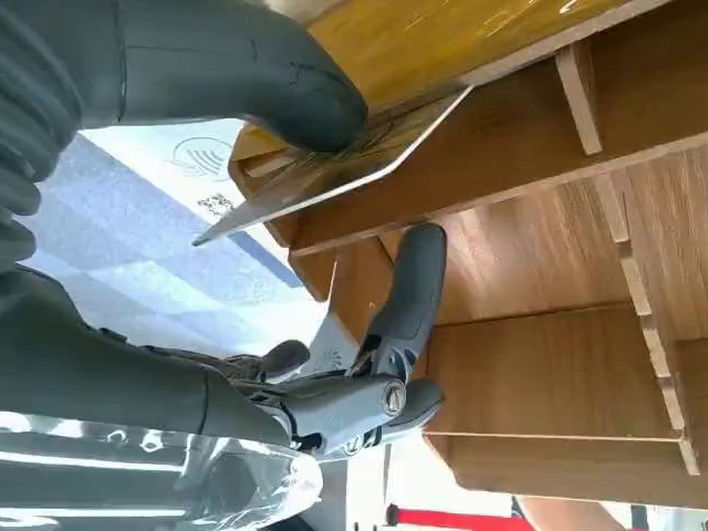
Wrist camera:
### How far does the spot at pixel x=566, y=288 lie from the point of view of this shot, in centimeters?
The camera is separated from the spot at pixel x=566, y=288 by 18.9 cm.

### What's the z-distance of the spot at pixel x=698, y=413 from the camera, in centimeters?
From the lens, the spot at pixel x=698, y=413 is about 17.3 cm away.

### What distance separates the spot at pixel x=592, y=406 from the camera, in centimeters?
The depth of the spot at pixel x=592, y=406 is 16.9 cm.

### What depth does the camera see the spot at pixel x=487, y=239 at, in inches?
The spot at pixel x=487, y=239 is at a depth of 7.3 in.

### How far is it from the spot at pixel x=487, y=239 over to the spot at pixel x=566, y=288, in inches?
The distance of the spot at pixel x=487, y=239 from the spot at pixel x=566, y=288 is about 1.5 in.

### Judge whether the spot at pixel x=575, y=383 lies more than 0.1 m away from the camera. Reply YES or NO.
YES

